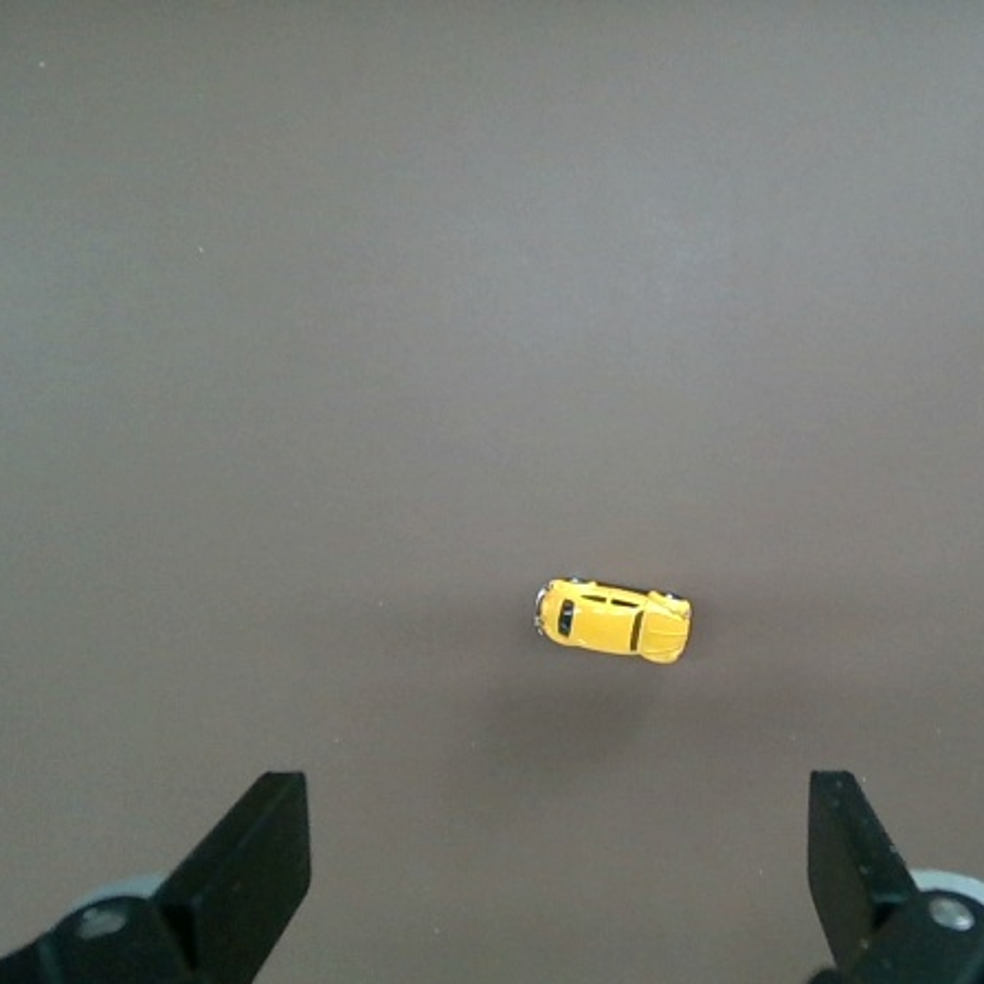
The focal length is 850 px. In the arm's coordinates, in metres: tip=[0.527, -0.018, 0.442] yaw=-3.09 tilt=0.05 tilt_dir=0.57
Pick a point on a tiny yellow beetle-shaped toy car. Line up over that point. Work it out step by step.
Tiny yellow beetle-shaped toy car: pixel (613, 620)
Where the gripper would land: (628, 482)
Gap right in the image ~ -0.011 m
Gap up in the image ~ -0.092 m
Image right, in the arm's axes = (cos(yaw), sin(yaw)) = (cos(-3.09), sin(-3.09)) = (-0.999, -0.052)
Image up, in the arm's axes = (-sin(yaw), cos(yaw)) = (0.052, -0.999)
Move = gap right * image right + gap up * image up = -0.011 * (-0.999, -0.052) + (-0.092) * (0.052, -0.999) = (0.006, 0.092) m
New position = tip + move = (0.527, -0.018) + (0.006, 0.092) = (0.533, 0.074) m
Length of the move = sqrt(0.006**2 + 0.092**2) = 0.092 m
Already lined up (within 0.02 m)? 0.092 >= 0.02, so no
